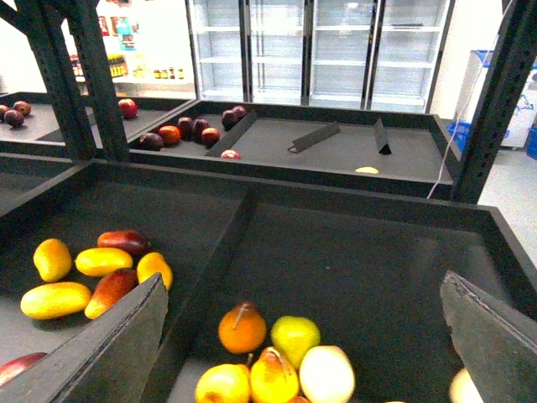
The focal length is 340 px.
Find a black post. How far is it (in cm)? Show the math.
Pixel: (515, 52)
Endpoints: (481, 96), (514, 106)
Apparent span = sqrt((514 - 481)**2 + (106 - 96)**2) = 34 px
Real span ~ 7.1 cm
Distance from the camera = focal length * real span / apparent span = 340 * 7.1 / 34 = 71.0 cm
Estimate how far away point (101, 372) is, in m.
0.068
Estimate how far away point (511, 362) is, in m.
0.074
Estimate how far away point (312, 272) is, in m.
0.721
